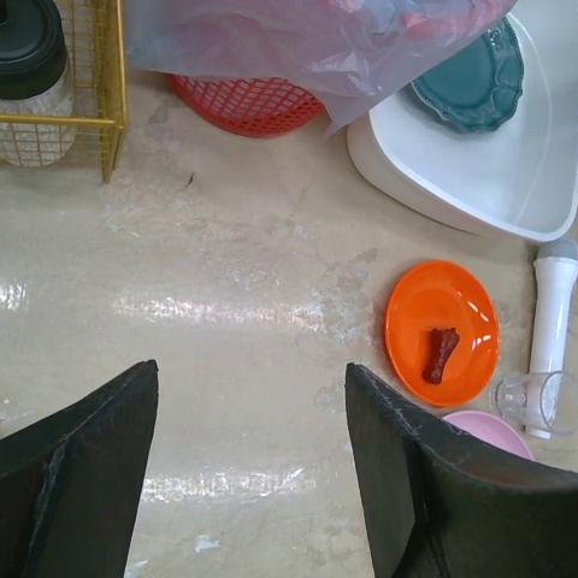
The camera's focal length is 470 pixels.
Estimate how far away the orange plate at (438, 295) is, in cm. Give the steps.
Physical size: about 15.0 cm
Edge pixels: (442, 261), (442, 405)
Size in the image = 405 - 261 = 144 px
Distance = focal length * physical size / size in the image = 470 * 15.0 / 144 = 49.0 cm
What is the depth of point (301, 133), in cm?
47.6
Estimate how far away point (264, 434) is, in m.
0.416
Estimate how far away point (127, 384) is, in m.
0.119
